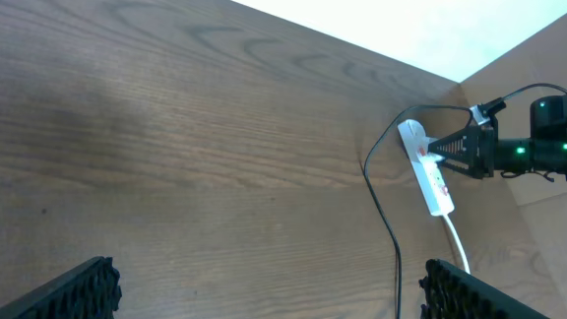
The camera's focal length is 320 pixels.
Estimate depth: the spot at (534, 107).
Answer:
54.2 cm.
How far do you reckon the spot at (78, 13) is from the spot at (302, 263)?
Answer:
42.3 cm.
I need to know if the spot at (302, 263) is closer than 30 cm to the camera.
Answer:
Nope.
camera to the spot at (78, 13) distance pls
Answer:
38.8 cm.
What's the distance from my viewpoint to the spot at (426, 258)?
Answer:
57.4 cm.
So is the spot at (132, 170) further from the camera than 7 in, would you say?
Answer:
Yep.
